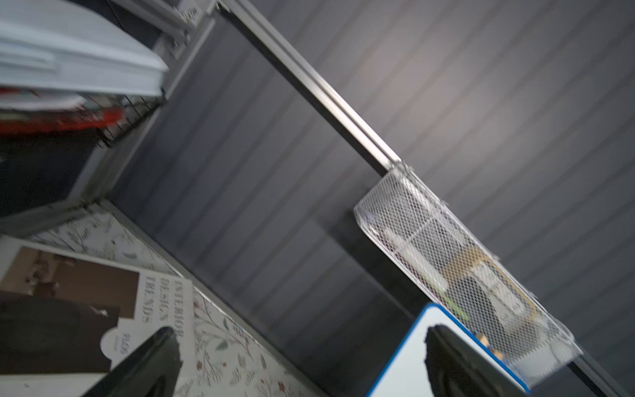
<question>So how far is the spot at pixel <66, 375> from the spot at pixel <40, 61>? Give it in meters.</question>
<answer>0.329</answer>
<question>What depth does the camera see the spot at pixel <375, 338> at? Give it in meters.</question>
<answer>0.593</answer>
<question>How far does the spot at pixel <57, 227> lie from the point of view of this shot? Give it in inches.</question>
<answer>16.1</answer>
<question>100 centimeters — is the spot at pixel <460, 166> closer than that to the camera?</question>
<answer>Yes</answer>
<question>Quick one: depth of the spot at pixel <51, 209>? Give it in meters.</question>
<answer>0.429</answer>
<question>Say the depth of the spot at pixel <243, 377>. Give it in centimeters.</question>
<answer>49.0</answer>
